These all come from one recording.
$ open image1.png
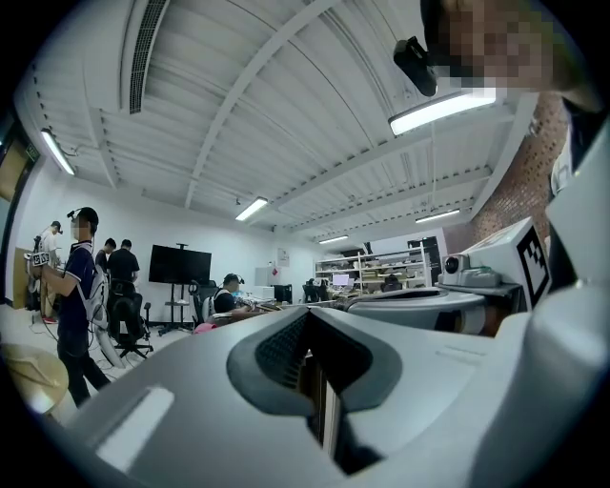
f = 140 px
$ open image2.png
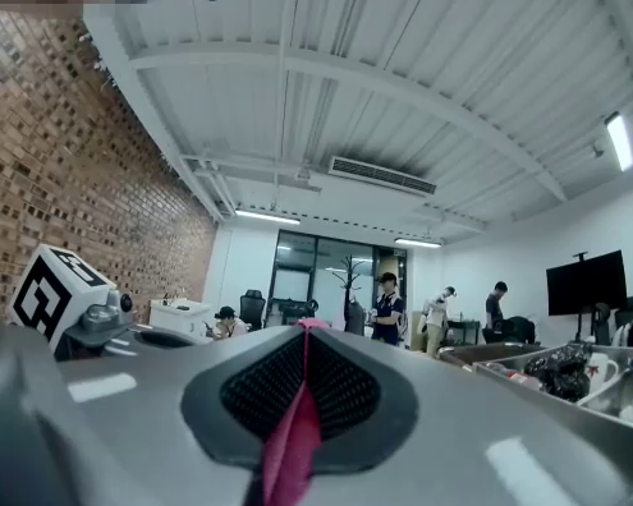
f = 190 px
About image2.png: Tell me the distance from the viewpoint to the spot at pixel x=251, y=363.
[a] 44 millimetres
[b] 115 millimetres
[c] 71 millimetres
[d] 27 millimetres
[c] 71 millimetres
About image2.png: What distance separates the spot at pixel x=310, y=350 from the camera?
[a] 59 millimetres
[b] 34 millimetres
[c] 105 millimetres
[c] 105 millimetres
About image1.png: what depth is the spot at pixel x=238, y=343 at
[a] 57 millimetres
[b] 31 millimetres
[a] 57 millimetres
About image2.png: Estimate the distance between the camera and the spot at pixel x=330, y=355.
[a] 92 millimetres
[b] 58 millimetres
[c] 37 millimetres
[a] 92 millimetres
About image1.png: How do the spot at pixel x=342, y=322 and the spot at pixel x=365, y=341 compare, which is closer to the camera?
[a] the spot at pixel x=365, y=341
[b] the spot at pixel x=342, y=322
[a] the spot at pixel x=365, y=341
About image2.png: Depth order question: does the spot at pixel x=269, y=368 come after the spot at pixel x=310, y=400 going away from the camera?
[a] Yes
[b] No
[b] No
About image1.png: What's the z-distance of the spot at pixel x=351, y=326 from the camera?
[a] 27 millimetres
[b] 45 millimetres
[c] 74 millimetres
[c] 74 millimetres
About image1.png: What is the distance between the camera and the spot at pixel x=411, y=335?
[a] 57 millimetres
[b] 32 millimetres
[a] 57 millimetres
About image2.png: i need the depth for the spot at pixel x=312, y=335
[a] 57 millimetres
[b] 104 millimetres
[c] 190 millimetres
[b] 104 millimetres
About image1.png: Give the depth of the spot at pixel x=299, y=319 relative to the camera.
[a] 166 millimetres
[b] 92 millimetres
[b] 92 millimetres
